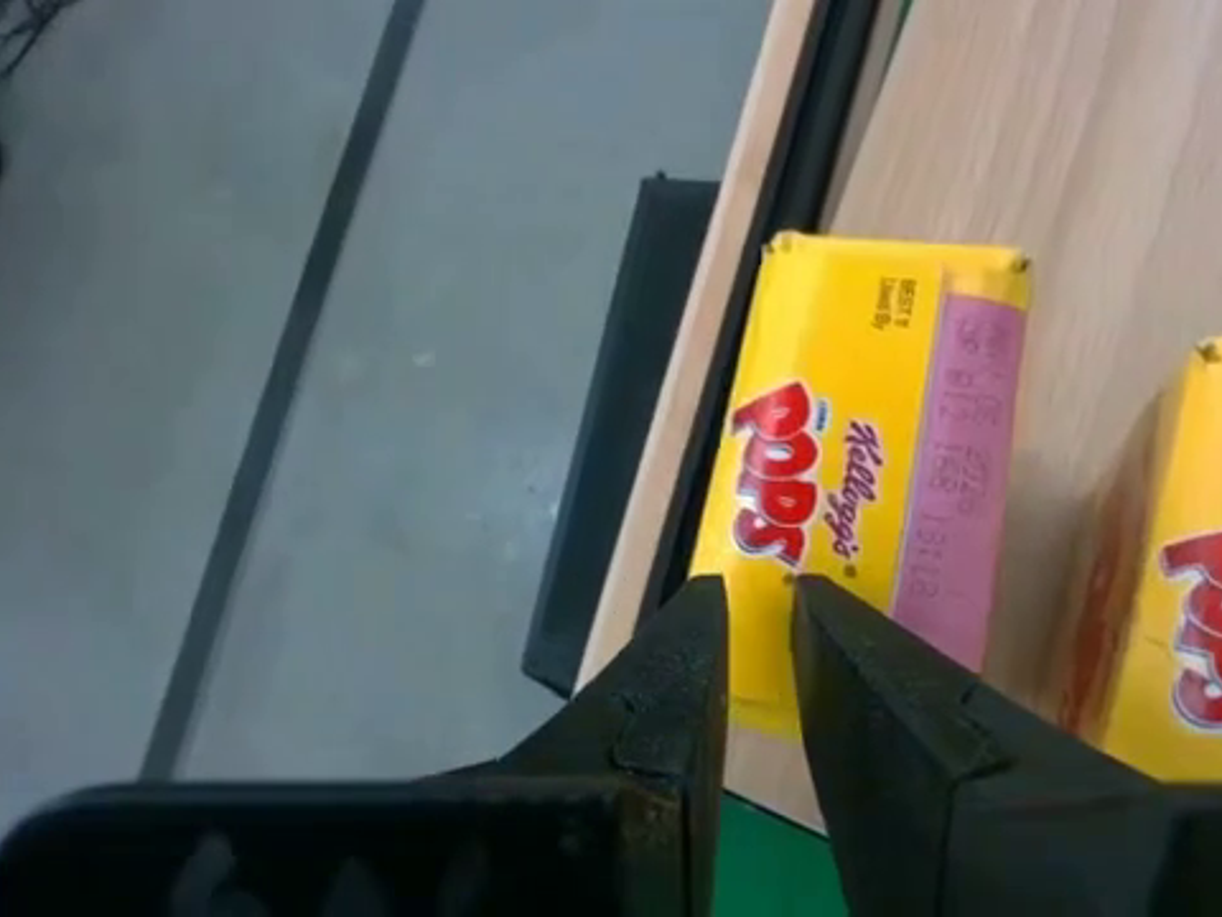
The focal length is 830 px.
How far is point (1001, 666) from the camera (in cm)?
21.4
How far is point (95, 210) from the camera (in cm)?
169.8
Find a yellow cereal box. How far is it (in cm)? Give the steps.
Position in the image: (859, 485)
Edge pixels: (714, 469), (1002, 503)
Apparent span = √((1002 − 714)² + (503 − 469)²) = 290 px
True span ≈ 3.9 cm
Distance from the camera = focal length × true span / apparent span = 830 × 3.9 / 290 = 11.2 cm
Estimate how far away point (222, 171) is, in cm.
159.5
